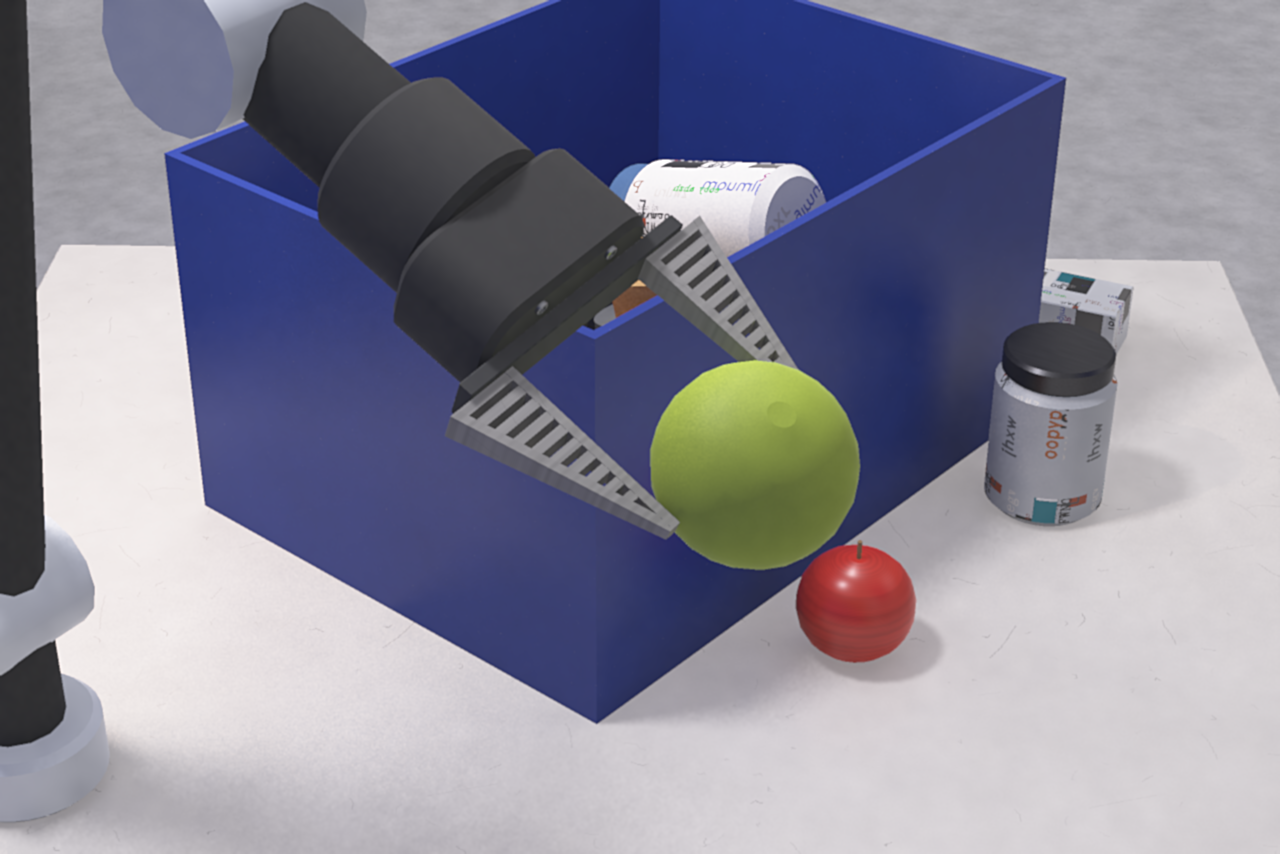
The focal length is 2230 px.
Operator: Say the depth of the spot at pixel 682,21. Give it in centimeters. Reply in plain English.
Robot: Around 142.2 centimetres.
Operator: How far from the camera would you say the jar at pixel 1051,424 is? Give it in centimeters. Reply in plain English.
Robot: Roughly 122.1 centimetres from the viewpoint.
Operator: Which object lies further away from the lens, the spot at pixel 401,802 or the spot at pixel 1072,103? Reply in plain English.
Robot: The farther one is the spot at pixel 1072,103.
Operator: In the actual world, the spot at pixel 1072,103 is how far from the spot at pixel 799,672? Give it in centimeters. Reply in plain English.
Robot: About 259.6 centimetres apart.
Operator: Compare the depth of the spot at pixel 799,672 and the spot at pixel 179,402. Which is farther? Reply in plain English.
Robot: It would be the spot at pixel 179,402.
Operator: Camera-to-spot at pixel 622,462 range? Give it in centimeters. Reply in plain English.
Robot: It's roughly 104.6 centimetres from the lens.
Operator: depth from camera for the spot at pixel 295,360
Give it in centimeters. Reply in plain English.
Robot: Looks like 115.7 centimetres.
